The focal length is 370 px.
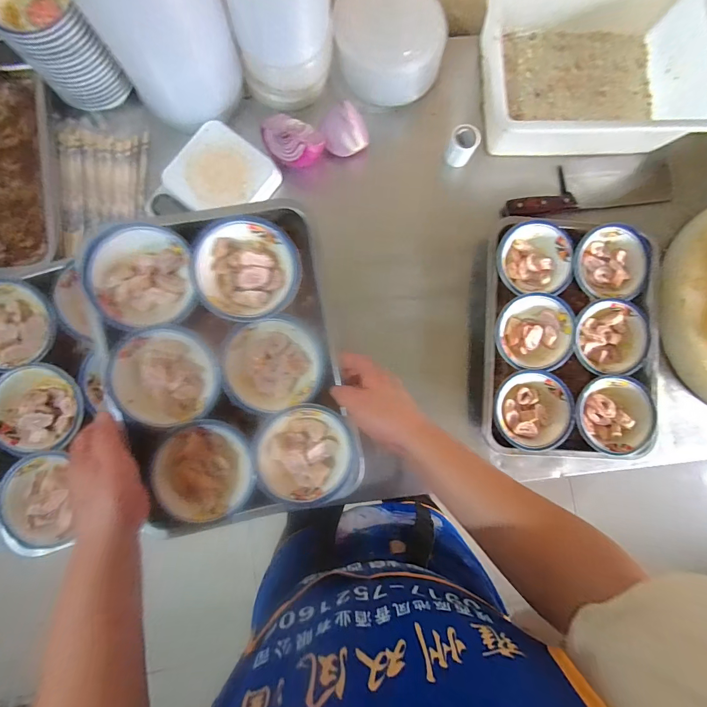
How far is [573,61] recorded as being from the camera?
25.66 inches

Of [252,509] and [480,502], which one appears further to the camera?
[252,509]

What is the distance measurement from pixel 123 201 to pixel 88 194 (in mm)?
51

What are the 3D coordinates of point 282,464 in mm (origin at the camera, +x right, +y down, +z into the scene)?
(-91, 143, 474)

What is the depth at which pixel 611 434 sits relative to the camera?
601mm

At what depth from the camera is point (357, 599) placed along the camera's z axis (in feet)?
1.114

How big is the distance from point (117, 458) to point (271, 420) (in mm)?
163

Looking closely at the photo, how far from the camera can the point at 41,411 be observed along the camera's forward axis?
0.521 metres

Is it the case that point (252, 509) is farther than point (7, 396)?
No

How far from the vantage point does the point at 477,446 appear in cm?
62.9

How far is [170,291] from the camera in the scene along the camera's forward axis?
466 mm

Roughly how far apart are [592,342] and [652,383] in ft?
0.386

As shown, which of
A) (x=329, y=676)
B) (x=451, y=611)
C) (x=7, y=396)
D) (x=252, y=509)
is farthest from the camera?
(x=7, y=396)

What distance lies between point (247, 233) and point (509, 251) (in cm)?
42.3

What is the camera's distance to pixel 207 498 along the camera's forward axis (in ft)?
1.530

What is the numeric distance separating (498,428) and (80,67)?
82.3 cm

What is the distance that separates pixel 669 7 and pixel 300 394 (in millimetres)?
885

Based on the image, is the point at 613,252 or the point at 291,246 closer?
the point at 291,246

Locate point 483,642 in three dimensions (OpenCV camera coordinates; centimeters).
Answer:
(9.6, 21.3, 27.2)

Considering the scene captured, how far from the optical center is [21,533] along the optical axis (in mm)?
500

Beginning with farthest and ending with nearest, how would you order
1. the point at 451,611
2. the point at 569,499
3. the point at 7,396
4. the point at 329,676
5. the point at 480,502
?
1. the point at 569,499
2. the point at 7,396
3. the point at 480,502
4. the point at 451,611
5. the point at 329,676

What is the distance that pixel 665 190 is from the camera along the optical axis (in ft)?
2.152

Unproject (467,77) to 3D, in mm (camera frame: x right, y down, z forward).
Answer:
(205, -498, 665)
